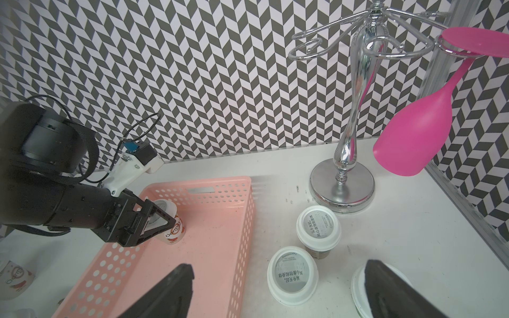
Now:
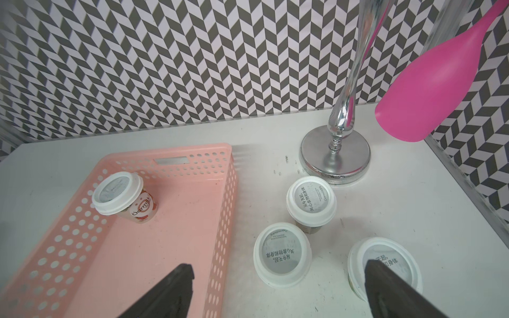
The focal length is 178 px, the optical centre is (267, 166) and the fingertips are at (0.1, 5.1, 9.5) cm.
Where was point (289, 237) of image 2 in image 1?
[299, 260]
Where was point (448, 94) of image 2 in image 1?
[428, 139]
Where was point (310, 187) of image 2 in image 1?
[317, 215]
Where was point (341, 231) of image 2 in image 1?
[347, 258]
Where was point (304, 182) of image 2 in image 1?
[312, 211]
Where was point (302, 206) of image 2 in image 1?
[310, 232]
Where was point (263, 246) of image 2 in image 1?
[276, 267]
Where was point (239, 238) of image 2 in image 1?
[255, 262]
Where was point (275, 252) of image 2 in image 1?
[286, 273]
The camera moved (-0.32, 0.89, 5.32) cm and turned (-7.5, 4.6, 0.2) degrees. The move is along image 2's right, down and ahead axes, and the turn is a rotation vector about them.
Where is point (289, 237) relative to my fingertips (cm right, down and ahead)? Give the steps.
Match in image 1: (299, 260)
Lens distortion: small
With the camera's turn undone = (299, 260) rotated by (7.5, -4.6, -0.2) degrees = (283, 231)
Parallax in x = 283 - 289 = -6 px, too small to triangulate
Estimated depth ≈ 23.2 cm
Right of the camera ≈ 2.9 cm
Down from the camera ≈ 8.6 cm
Offset = (right, down, depth) - fingertips = (2.9, 8.6, 23.2) - (0.1, 5.1, 9.5) = (2.8, 3.5, 13.7) cm
If I closed now, would that point be between the fingertips? no
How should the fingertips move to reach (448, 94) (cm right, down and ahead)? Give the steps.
Match in image 1: (428, 139)
Lens distortion: small
With the camera's turn undone = (428, 139) rotated by (7.5, -4.6, -0.2) degrees = (408, 117)
Parallax in x = 408 - 448 = -40 px
Pixels from centre = 408 - 267 = 141 px
Depth = (focal length × move right - pixels from centre × move ahead) / parallax = (178 × (-0.32) - 141 × 5.32) / (-40) = (-56.96 - 750.12) / (-40) = -807.08 / (-40) = 20.2 cm
Right of the camera ≈ 20.5 cm
Down from the camera ≈ -7.8 cm
Offset = (right, down, depth) - fingertips = (20.5, -7.8, 20.2) - (0.1, 5.1, 9.5) = (20.4, -12.9, 10.7) cm
If I closed now, would that point be between the fingertips? no
